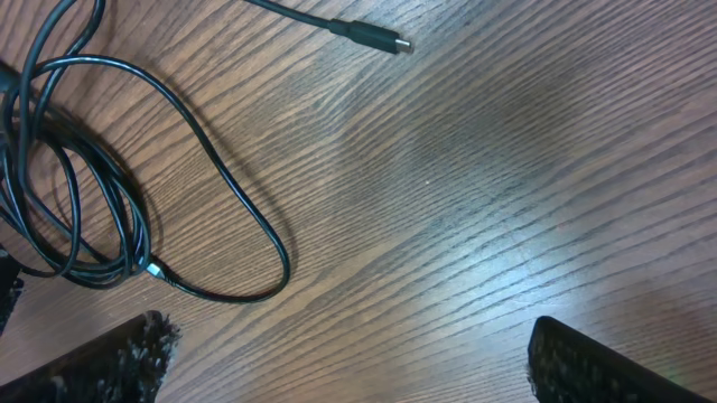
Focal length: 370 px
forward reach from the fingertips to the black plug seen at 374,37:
0.121 meters
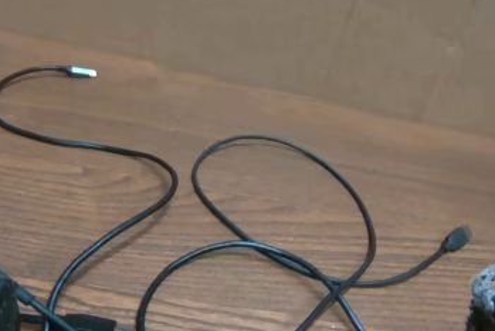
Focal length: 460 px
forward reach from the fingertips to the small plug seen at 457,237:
0.266 meters
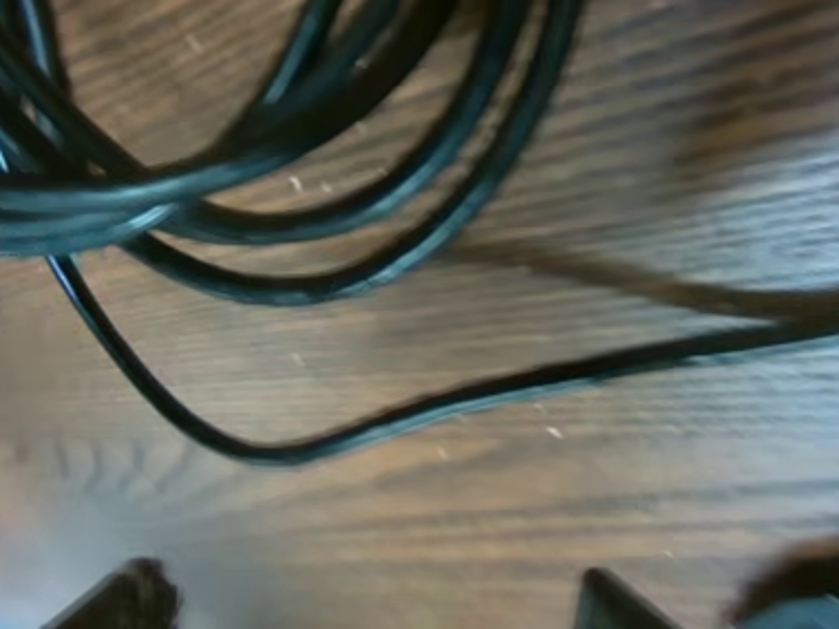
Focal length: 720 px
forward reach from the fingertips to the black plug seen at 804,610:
0.038 meters
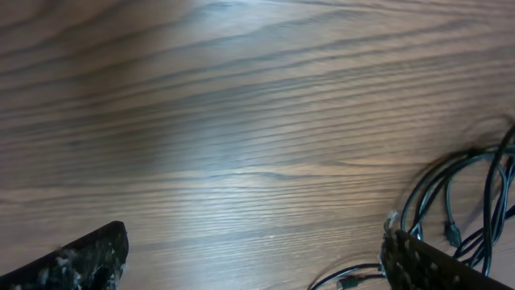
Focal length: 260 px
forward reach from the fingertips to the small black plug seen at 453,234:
0.177 meters
